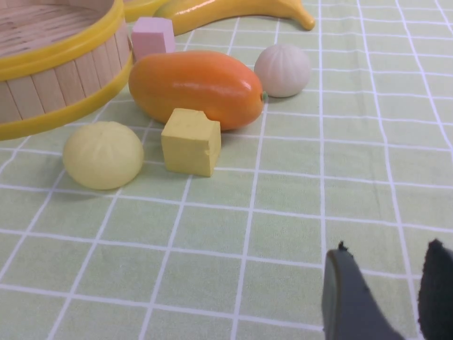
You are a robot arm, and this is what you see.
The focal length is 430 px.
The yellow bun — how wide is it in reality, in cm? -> Roughly 5.5 cm
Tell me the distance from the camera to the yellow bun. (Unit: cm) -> Roughly 28.7 cm
